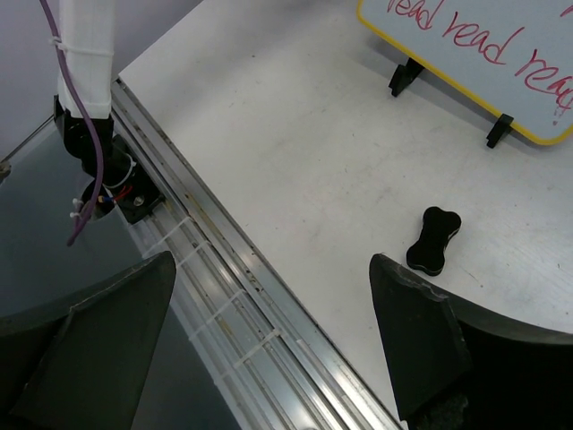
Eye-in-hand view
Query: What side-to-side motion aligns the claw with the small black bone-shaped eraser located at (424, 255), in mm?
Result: Right by 152 millimetres.
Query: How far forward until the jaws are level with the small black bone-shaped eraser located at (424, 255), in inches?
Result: 4.9 inches.
